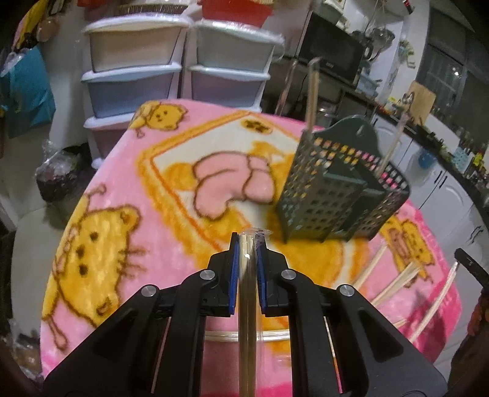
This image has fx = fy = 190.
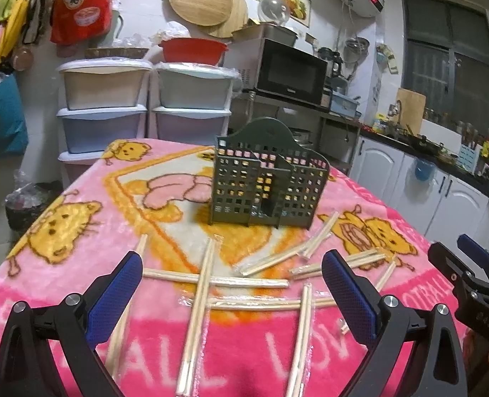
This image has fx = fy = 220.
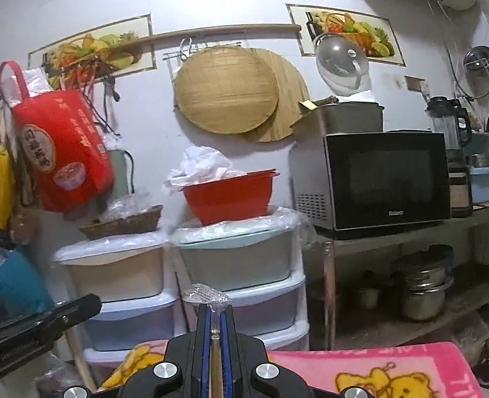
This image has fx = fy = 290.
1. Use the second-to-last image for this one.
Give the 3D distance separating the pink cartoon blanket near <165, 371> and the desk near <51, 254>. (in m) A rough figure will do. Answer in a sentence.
The real-world distance between the pink cartoon blanket near <165, 371> and the desk near <51, 254> is approximately 0.20 m.
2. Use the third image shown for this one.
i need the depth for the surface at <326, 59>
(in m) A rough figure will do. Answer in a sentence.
The surface at <326, 59> lies at roughly 1.09 m from the camera.
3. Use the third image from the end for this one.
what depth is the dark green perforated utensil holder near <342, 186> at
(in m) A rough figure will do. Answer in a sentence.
The camera's distance to the dark green perforated utensil holder near <342, 186> comes out to 0.18 m.
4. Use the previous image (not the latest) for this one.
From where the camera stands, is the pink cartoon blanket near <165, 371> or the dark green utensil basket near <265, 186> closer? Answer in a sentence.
Comparing the pink cartoon blanket near <165, 371> with the dark green utensil basket near <265, 186>, the nearer to the camera is the pink cartoon blanket.
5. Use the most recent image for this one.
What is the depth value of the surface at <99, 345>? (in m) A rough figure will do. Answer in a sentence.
The z-distance from the camera to the surface at <99, 345> is 0.72 m.
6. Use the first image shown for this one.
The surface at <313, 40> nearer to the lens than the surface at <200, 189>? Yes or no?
No.
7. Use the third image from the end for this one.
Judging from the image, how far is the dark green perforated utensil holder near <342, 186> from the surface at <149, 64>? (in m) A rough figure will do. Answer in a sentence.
Between the dark green perforated utensil holder near <342, 186> and the surface at <149, 64>, the distance is 0.63 m.
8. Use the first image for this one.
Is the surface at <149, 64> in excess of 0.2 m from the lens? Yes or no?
Yes.
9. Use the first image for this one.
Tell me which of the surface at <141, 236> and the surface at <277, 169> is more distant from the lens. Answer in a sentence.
Of the pair the surface at <141, 236> and the surface at <277, 169>, the one farther out is the surface at <277, 169>.
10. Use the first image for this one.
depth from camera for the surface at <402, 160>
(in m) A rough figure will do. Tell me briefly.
The depth of the surface at <402, 160> is 1.18 m.
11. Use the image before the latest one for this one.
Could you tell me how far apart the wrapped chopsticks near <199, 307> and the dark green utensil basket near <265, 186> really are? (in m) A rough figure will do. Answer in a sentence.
The vector from the wrapped chopsticks near <199, 307> to the dark green utensil basket near <265, 186> has a length of 0.21 m.
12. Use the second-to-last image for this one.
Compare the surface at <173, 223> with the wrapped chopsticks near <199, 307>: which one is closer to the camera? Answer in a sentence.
Of the surface at <173, 223> and the wrapped chopsticks near <199, 307>, the camera is closer to the wrapped chopsticks near <199, 307>.
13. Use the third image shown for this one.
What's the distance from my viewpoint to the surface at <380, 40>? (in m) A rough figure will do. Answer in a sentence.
The camera's distance to the surface at <380, 40> comes out to 1.17 m.
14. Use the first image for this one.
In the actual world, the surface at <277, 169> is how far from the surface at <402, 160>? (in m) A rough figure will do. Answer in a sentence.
The distance from the surface at <277, 169> to the surface at <402, 160> is 1.56 m.
